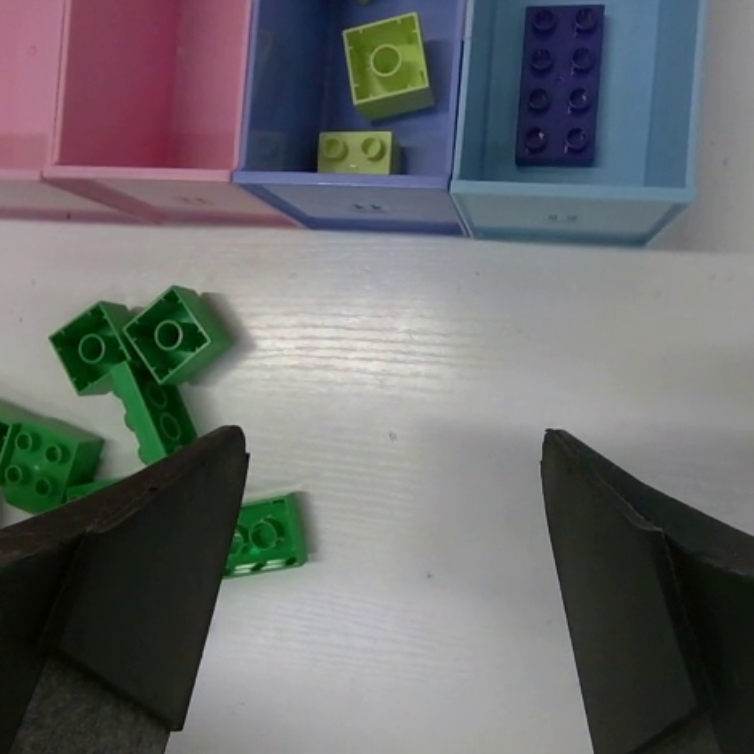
nearest to gripper (the light blue plastic tray at x=616, y=201 | the purple brick) ... light blue plastic tray
the yellow-green lego at x=385, y=52 horizontal offset from tool tip (cm; count left as positive) ... 0.7
the yellow-green lego at x=385, y=52 forward offset from the jaw tips along the gripper's pointing direction (cm) ... 18.0
